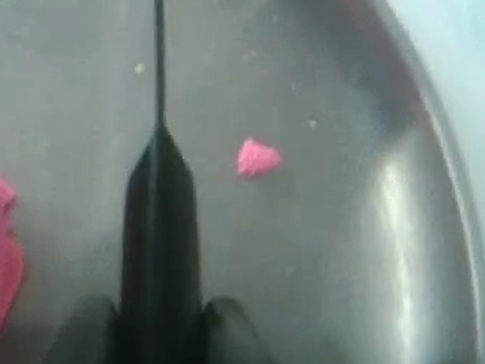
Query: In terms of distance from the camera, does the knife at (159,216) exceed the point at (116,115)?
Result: Nope.
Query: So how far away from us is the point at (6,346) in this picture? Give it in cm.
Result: It's 15.8 centimeters away.
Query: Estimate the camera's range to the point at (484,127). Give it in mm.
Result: Roughly 202 millimeters.
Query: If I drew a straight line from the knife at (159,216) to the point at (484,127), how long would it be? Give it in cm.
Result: About 11.6 centimeters apart.
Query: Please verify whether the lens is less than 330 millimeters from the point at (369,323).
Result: Yep.
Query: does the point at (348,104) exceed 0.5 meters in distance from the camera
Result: Nope.
